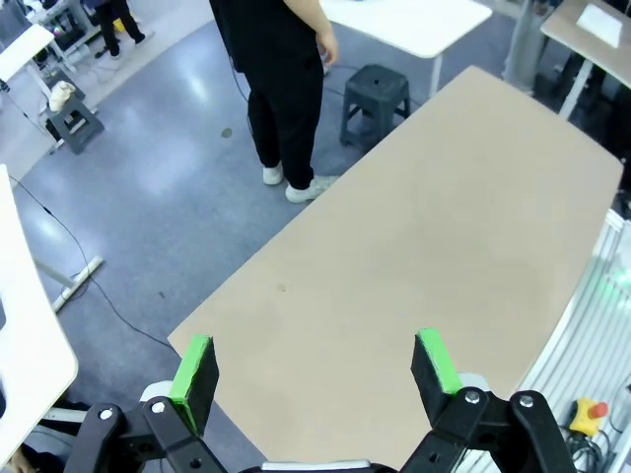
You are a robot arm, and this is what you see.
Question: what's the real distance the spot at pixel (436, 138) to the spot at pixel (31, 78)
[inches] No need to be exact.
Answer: 155 inches.

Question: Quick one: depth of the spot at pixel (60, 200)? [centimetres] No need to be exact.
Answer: 222 centimetres.

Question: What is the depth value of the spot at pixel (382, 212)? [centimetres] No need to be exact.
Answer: 80 centimetres.

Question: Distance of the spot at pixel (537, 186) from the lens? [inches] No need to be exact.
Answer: 31 inches.

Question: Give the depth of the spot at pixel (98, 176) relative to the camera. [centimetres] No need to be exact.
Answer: 225 centimetres.

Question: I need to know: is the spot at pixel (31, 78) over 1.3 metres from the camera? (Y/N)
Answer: Y.

